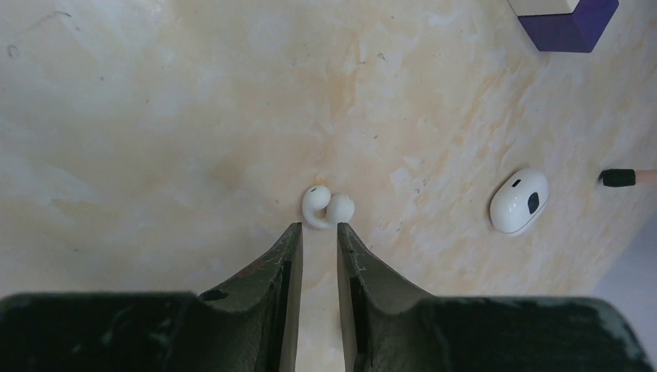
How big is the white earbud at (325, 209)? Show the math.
Actual size ≈ 2.7 cm
Opposite edges: (303, 200), (350, 219)
Size in pixels = sqrt((350 - 303)^2 + (219 - 200)^2) = 51 px
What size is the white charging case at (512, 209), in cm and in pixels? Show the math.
Actual size ≈ 5.4 cm
Opposite edges: (497, 229), (542, 174)
Size in pixels = sqrt((542 - 497)^2 + (229 - 174)^2) = 71 px
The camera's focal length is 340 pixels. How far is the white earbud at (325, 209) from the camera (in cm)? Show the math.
Distance from the camera = focal length * actual size / size in pixels = 340 * 2.7 / 51 = 18.0 cm
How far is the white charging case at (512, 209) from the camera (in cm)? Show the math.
Distance from the camera = focal length * actual size / size in pixels = 340 * 5.4 / 71 = 25.9 cm
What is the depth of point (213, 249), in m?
0.156
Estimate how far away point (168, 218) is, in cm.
14.0
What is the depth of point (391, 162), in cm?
19.4
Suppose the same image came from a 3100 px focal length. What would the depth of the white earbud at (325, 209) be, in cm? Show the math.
Distance from the camera = focal length * actual size / size in pixels = 3100 * 2.7 / 51 = 164.1 cm
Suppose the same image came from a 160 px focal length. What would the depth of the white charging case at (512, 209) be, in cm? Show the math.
Distance from the camera = focal length * actual size / size in pixels = 160 * 5.4 / 71 = 12.2 cm
